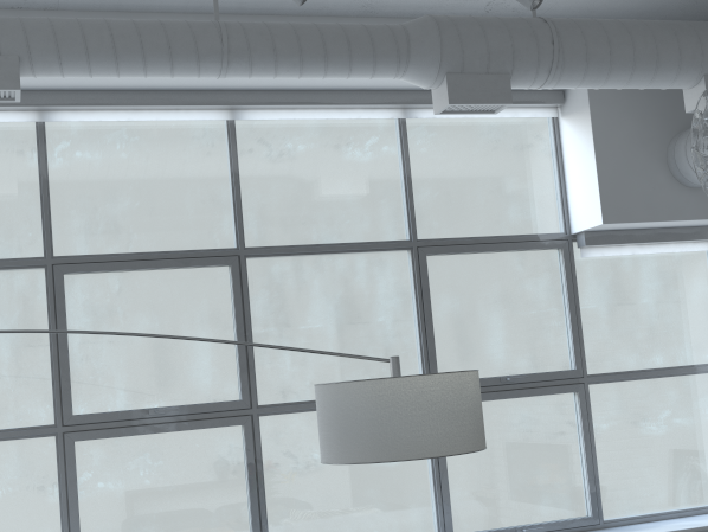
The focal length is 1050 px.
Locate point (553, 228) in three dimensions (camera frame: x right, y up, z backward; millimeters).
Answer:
(5133, 971, -27143)

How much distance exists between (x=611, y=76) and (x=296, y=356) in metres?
18.4

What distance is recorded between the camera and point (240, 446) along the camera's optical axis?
20915mm

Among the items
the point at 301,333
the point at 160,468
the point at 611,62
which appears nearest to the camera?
the point at 611,62

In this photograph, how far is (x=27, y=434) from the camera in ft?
15.4

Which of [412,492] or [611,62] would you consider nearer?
[611,62]

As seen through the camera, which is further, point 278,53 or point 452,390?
point 278,53

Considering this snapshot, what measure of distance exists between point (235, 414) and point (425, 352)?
3.38 ft

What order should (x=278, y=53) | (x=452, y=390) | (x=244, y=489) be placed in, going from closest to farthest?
(x=452, y=390) → (x=278, y=53) → (x=244, y=489)

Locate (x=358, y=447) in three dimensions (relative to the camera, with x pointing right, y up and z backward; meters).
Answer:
(0.01, -0.44, -2.54)

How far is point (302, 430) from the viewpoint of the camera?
2223 centimetres

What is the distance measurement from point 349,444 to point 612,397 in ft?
81.7

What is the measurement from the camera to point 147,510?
19.6 meters

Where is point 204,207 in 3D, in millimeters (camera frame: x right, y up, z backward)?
(-3182, 1229, -22271)

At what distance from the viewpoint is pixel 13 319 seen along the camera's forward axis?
17.8m

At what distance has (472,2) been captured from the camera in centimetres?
507

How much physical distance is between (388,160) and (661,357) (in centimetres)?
835

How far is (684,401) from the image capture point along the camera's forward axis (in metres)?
27.2

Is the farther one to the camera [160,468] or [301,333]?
[301,333]

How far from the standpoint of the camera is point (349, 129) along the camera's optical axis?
2465 cm

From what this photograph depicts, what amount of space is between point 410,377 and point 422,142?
23.1 metres

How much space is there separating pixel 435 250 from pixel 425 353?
535mm

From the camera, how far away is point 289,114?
5.26 metres
